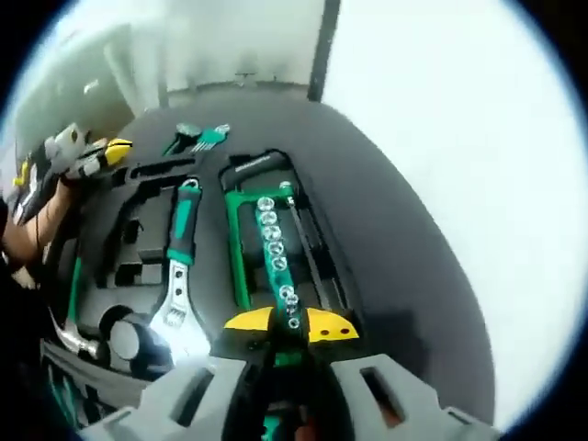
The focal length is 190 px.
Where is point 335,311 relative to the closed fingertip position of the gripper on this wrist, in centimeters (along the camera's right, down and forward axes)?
(2.3, 1.7, 1.0)

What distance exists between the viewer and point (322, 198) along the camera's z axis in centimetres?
26.1

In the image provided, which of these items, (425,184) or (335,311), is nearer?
(335,311)

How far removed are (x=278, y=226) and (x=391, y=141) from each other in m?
0.35

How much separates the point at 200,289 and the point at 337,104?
0.65 m

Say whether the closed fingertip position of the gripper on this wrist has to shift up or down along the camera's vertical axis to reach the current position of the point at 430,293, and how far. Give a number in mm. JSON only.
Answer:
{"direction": "down", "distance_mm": 35}

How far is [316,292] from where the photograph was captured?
14.8cm

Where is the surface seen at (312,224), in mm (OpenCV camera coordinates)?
(21, 5, 193)

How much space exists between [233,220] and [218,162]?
9.8 centimetres

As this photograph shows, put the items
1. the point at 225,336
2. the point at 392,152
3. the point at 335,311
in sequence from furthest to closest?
the point at 392,152 > the point at 335,311 > the point at 225,336

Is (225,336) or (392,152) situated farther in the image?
(392,152)

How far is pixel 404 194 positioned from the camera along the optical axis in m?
0.31

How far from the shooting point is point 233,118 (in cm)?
41.5

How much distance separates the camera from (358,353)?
2.33 inches

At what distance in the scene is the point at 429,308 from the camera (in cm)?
16.5

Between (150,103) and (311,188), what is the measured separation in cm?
78.1

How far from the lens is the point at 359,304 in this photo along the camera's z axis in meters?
0.14

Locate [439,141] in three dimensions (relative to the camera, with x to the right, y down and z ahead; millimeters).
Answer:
(258, -138, 247)

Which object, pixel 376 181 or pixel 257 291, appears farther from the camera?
pixel 376 181

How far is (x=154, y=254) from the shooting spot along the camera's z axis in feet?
0.47

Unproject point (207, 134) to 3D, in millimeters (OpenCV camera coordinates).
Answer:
(-171, -171, 338)

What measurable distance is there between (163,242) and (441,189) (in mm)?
405

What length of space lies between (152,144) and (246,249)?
34.7 cm

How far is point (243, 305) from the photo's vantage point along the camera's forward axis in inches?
5.23

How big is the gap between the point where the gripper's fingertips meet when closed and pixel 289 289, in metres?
0.02

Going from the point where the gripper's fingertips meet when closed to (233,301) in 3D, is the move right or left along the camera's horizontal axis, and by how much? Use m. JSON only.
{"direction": "left", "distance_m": 0.055}

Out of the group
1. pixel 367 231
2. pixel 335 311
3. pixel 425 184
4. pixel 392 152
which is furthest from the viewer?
pixel 392 152
